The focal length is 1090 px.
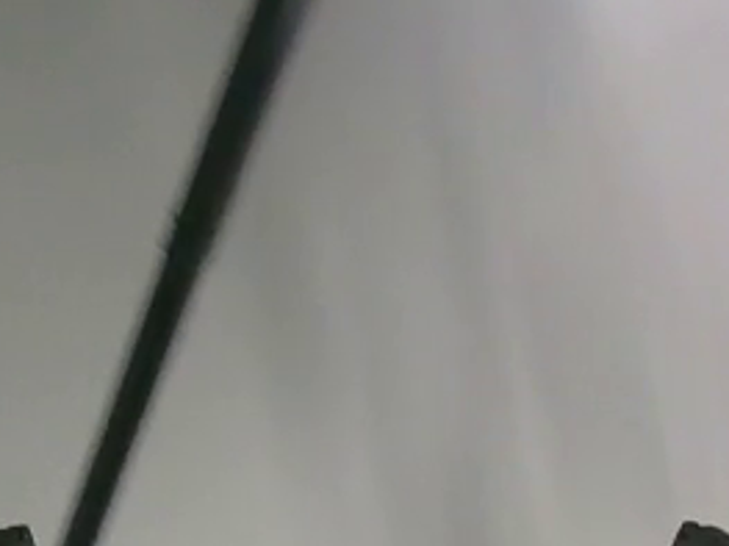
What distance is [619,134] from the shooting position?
1.844 feet

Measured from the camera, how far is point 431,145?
453 millimetres

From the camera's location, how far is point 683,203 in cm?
58.9

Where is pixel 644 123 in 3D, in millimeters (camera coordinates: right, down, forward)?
(148, -78, 585)

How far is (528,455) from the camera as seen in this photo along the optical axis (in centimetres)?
43.3

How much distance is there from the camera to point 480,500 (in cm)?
40.4

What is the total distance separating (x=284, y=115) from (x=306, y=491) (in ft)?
0.45

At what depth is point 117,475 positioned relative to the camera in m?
0.30

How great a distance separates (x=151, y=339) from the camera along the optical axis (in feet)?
1.07

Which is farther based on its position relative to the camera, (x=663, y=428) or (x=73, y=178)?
(x=663, y=428)

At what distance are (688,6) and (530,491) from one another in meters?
0.37

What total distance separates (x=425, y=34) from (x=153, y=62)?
148 millimetres

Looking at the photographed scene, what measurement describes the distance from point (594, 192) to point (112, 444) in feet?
0.99

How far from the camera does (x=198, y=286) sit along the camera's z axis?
0.34 m

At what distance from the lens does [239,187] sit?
372 millimetres

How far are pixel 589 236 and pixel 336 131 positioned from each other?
0.16 meters

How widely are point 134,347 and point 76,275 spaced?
0.03m

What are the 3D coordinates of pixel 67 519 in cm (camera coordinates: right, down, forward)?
(-8.1, 6.7, 28.8)

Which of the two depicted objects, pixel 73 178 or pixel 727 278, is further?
pixel 727 278

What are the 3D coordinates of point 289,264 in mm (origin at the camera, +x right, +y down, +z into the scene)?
(-26, -3, 376)
